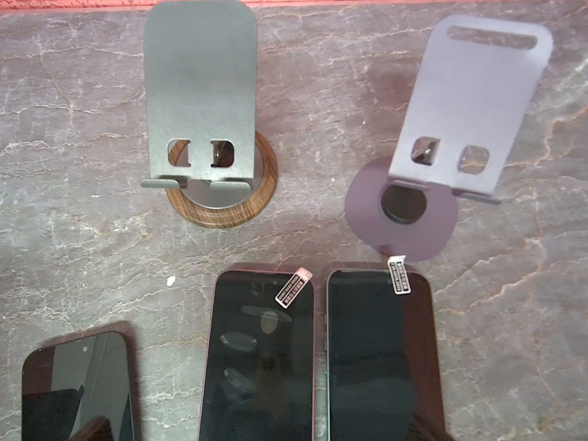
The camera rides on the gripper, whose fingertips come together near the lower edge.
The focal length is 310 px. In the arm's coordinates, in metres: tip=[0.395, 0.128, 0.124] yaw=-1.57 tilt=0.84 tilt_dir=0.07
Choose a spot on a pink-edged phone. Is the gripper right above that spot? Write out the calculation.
Pink-edged phone: at (255, 401)
Going straight down, the gripper lands at: (263, 411)
Error right in the picture ≈ -0.006 m
Error up in the picture ≈ 0.005 m
Picture right, in the arm's axes = (cos(yaw), sin(yaw)) = (cos(-1.57), sin(-1.57)) = (0.001, -1.000)
Picture up, in the arm's axes = (-sin(yaw), cos(yaw)) = (1.000, 0.001)
Move = error right × picture right + error up × picture up = -0.006 × (0.001, -1.000) + 0.005 × (1.000, 0.001) = (0.005, 0.006) m
New position = tip + move = (0.395, 0.128) + (0.005, 0.006) = (0.400, 0.134) m
Length of the move = √(0.005² + 0.006²) = 0.008 m
Lined up (within 0.02 m)? 0.008 < 0.02, so yes
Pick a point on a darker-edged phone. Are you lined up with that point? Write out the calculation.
Darker-edged phone: at (375, 396)
Going straight down, the gripper lands at: (263, 411)
Error right in the picture ≈ 0.069 m
Error up in the picture ≈ 0.007 m
Picture right, in the arm's axes = (cos(yaw), sin(yaw)) = (cos(-1.57), sin(-1.57)) = (0.001, -1.000)
Picture up, in the arm's axes = (-sin(yaw), cos(yaw)) = (1.000, 0.001)
Move = error right × picture right + error up × picture up = 0.069 × (0.001, -1.000) + 0.007 × (1.000, 0.001) = (0.007, -0.069) m
New position = tip + move = (0.395, 0.128) + (0.007, -0.069) = (0.402, 0.059) m
Length of the move = √(0.007² + (-0.069)²) = 0.069 m
Lined up (within 0.02 m)? 0.069 ≥ 0.02, so no
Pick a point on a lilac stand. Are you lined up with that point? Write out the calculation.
Lilac stand: at (468, 100)
Going straight down, the gripper lands at: (263, 411)
Error right in the picture ≈ 0.116 m
Error up in the picture ≈ 0.148 m
Picture right, in the arm's axes = (cos(yaw), sin(yaw)) = (cos(-1.57), sin(-1.57)) = (0.001, -1.000)
Picture up, in the arm's axes = (-sin(yaw), cos(yaw)) = (1.000, 0.001)
Move = error right × picture right + error up × picture up = 0.116 × (0.001, -1.000) + 0.148 × (1.000, 0.001) = (0.148, -0.116) m
New position = tip + move = (0.395, 0.128) + (0.148, -0.116) = (0.543, 0.012) m
Length of the move = √(0.148² + (-0.116)²) = 0.188 m
Lined up (within 0.02 m)? 0.188 ≥ 0.02, so no
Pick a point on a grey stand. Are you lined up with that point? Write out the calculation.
Grey stand: at (199, 82)
Going straight down, the gripper lands at: (263, 411)
Error right in the picture ≈ -0.033 m
Error up in the picture ≈ 0.171 m
Picture right, in the arm's axes = (cos(yaw), sin(yaw)) = (cos(-1.57), sin(-1.57)) = (0.001, -1.000)
Picture up, in the arm's axes = (-sin(yaw), cos(yaw)) = (1.000, 0.001)
Move = error right × picture right + error up × picture up = -0.033 × (0.001, -1.000) + 0.171 × (1.000, 0.001) = (0.171, 0.033) m
New position = tip + move = (0.395, 0.128) + (0.171, 0.033) = (0.566, 0.161) m
Length of the move = √(0.171² + 0.033²) = 0.174 m
Lined up (within 0.02 m)? 0.174 ≥ 0.02, so no
